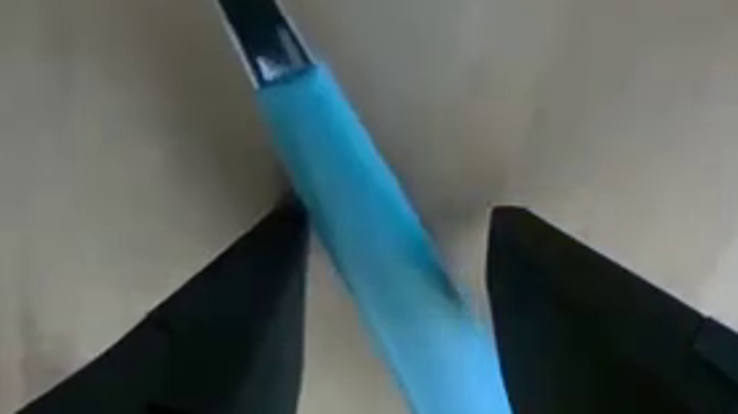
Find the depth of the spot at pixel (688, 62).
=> Approximately 4.3in.
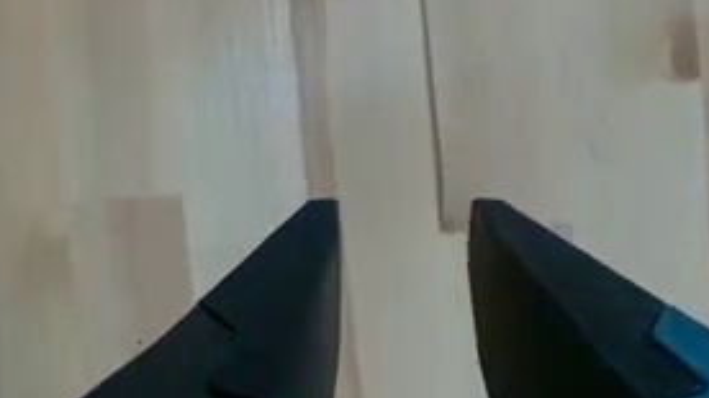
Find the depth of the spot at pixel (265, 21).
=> Approximately 11.1in.
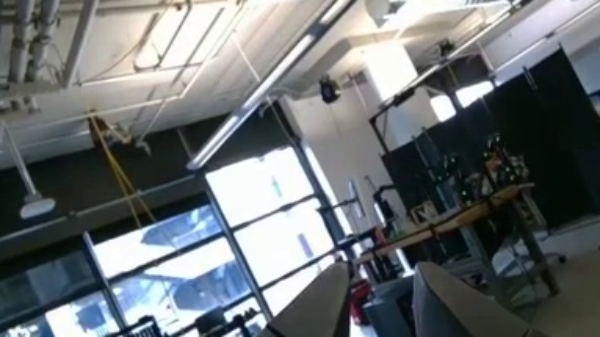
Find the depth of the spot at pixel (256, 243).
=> Approximately 217.3in.
